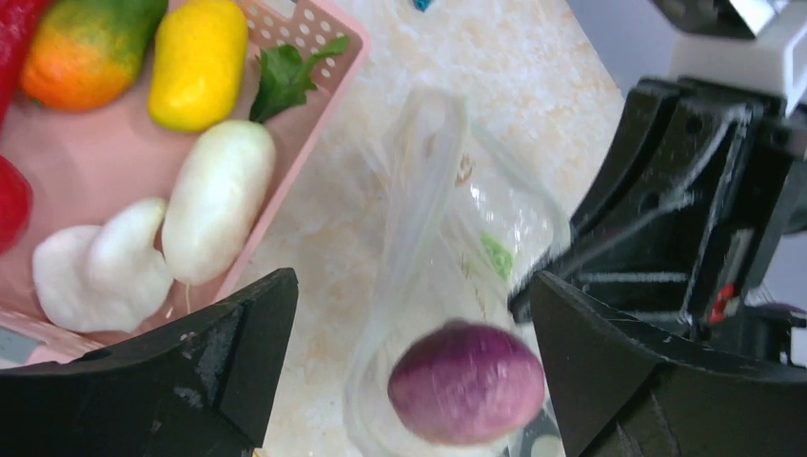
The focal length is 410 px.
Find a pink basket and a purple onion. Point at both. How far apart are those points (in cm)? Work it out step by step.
Pink basket: pixel (96, 159), depth ~ 29.6 cm
Purple onion: pixel (466, 378), depth ~ 17.4 cm
Gap in the image plane ~ 27.6 cm
Depth gap = 29.6 - 17.4 = 12.2 cm
Straight-line distance = sqrt(gap in the image plane**2 + depth gap**2) = sqrt(27.6**2 + 12.2**2) = 30.2 cm
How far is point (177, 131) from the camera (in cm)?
32.5
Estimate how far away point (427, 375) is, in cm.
18.1
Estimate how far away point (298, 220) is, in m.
0.351
